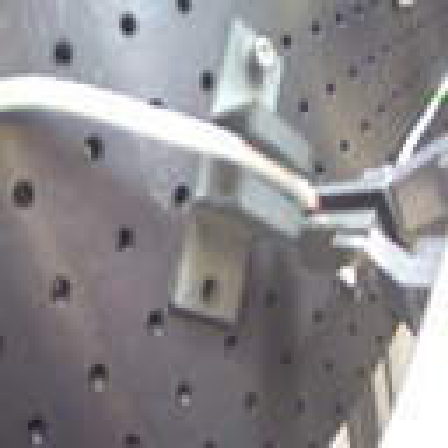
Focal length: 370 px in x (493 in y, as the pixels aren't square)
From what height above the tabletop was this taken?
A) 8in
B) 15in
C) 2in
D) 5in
D
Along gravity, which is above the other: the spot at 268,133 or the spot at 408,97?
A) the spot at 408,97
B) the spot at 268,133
B
